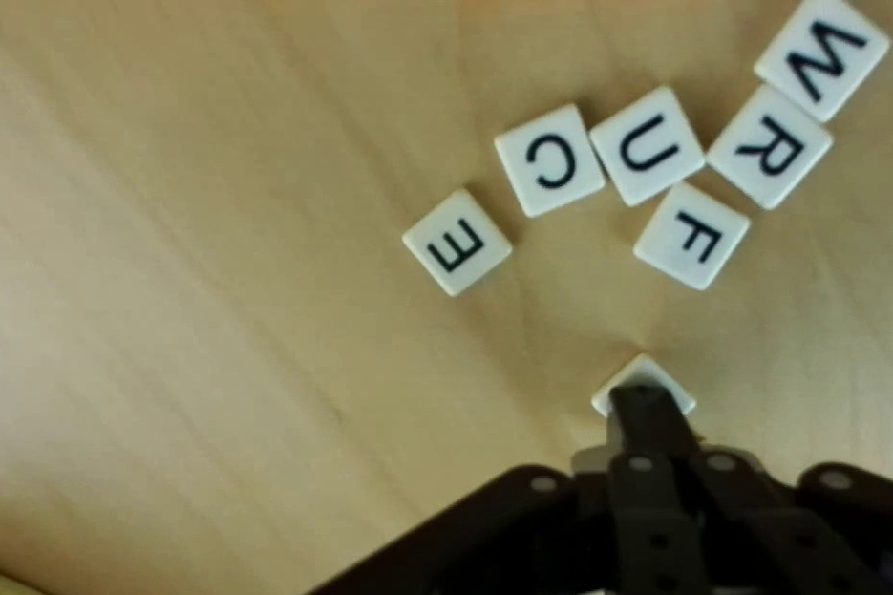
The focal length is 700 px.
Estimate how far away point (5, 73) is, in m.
0.15
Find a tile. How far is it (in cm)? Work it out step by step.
Location: (648, 146)
Edge pixels: (606, 169), (689, 123)
Size in pixels = √((689 − 606)² + (169 − 123)²) = 95 px
Physical size ≈ 1.9 cm
Distance from the camera = focal length × physical size / size in pixels = 700 × 1.9 / 95 = 14.0 cm
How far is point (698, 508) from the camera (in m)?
0.12
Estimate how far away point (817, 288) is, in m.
0.16
